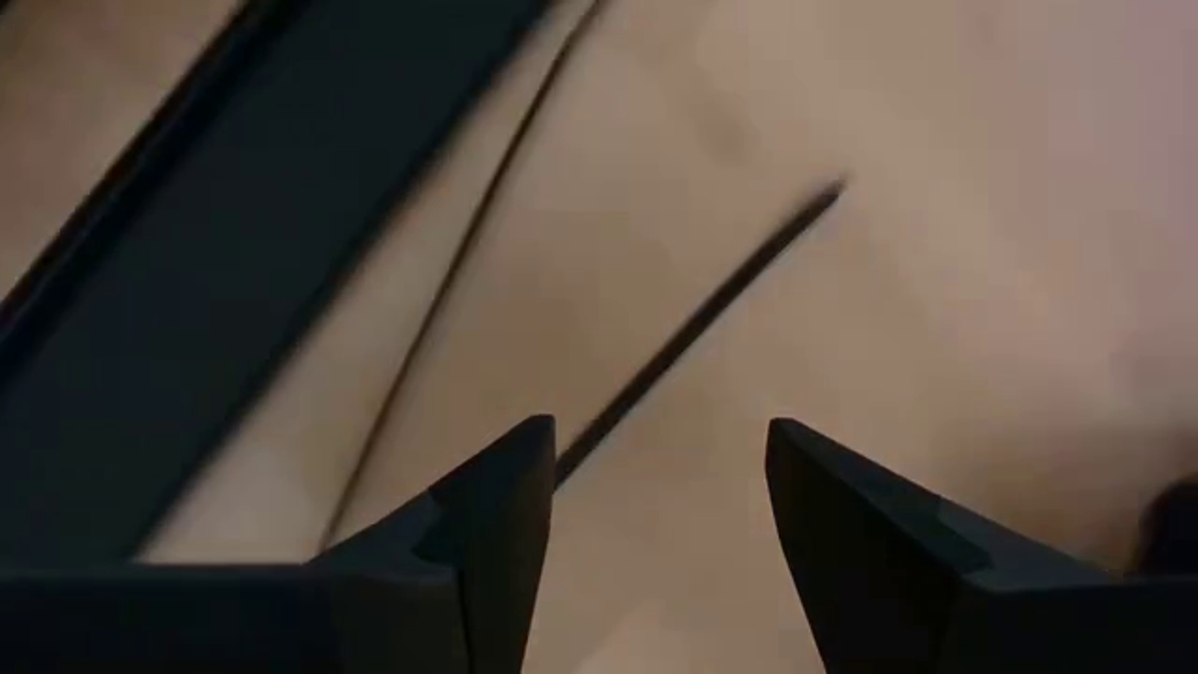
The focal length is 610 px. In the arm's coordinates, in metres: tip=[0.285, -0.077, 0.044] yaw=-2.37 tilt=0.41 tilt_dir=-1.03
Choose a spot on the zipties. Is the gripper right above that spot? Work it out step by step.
Zipties: at (697, 332)
Going straight down, the gripper lands at: (625, 416)
Offset right in the image: about 0.019 m
Offset up in the image: about 0.023 m
Image right, in the arm's axes = (cos(yaw), sin(yaw)) = (cos(-2.37), sin(-2.37)) = (-0.717, -0.697)
Image up, in the arm's axes = (-sin(yaw), cos(yaw)) = (0.697, -0.717)
Move = offset right * image right + offset up * image up = 0.019 * (-0.717, -0.697) + 0.023 * (0.697, -0.717) = (0.002, -0.030) m
Goal = tip + move = (0.285, -0.077) + (0.002, -0.030) = (0.287, -0.107) m
Distance to move = sqrt(0.002^2 + (-0.030)^2) = 0.030 m
Lined up (within 0.02 m)? 0.030 >= 0.02, so no
